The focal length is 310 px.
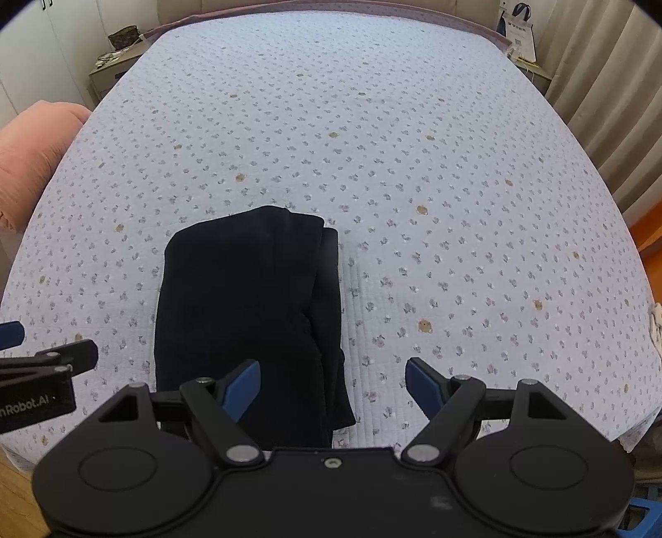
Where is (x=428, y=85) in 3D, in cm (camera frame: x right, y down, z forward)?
(28.6, -62.3, 76.2)

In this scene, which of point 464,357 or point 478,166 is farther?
point 478,166

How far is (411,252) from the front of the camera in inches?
19.66

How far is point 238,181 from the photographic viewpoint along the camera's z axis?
0.540 meters

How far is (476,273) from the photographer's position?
0.491 m

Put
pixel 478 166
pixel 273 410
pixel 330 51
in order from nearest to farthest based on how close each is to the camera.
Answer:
pixel 273 410, pixel 478 166, pixel 330 51

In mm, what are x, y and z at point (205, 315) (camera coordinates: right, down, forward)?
(-188, 37, 422)

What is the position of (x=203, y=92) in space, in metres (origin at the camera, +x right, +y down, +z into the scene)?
(-0.373, -0.561, 0.685)

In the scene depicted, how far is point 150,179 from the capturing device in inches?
21.05

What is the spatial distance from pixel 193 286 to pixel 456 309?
411 millimetres

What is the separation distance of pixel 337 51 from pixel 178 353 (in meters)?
1.035

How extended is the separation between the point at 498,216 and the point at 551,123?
0.677m

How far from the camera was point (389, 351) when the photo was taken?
16.93 inches

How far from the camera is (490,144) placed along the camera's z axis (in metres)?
0.656

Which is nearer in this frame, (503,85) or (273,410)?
(273,410)

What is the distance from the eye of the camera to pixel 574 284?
19.64 inches

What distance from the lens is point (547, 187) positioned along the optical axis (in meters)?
0.615

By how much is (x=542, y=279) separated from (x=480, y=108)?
0.577 metres

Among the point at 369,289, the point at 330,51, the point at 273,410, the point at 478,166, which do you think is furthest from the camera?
the point at 330,51

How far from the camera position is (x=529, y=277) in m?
0.504

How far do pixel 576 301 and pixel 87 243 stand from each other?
99.2 centimetres

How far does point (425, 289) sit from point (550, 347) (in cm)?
26.0

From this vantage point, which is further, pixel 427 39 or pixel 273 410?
pixel 427 39
